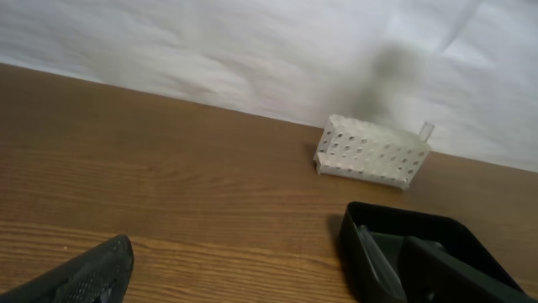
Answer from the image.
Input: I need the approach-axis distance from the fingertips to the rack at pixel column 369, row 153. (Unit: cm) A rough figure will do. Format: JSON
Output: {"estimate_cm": 37}
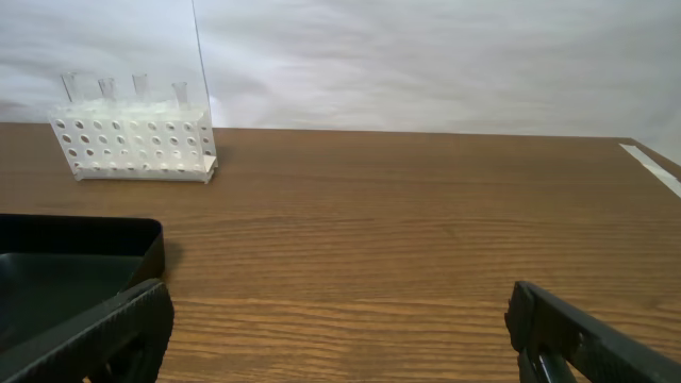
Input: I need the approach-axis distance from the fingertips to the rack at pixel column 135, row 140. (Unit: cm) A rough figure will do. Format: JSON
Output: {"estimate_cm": 31}
